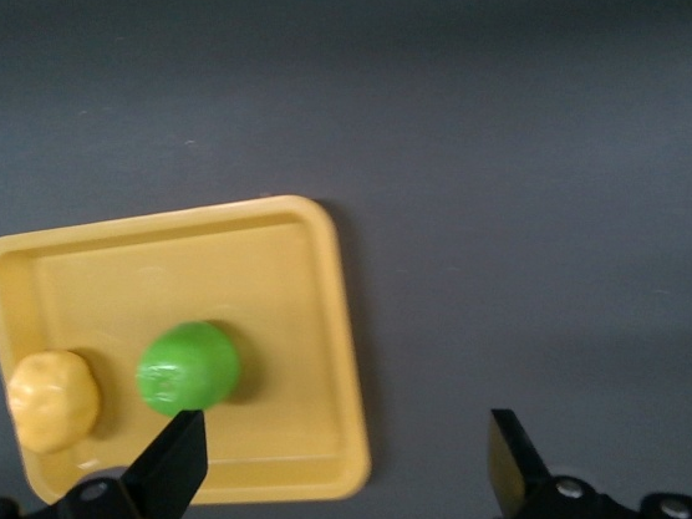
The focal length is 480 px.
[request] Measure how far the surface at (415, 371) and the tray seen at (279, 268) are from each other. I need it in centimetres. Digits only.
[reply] 14.5
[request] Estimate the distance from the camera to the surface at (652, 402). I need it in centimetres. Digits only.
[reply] 37.8
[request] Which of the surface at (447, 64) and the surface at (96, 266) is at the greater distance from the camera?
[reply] surface at (96, 266)
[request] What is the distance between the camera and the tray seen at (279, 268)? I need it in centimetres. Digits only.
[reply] 41.2
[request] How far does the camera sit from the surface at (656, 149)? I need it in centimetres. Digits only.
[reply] 35.1
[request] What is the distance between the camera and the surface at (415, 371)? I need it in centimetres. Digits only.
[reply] 40.8
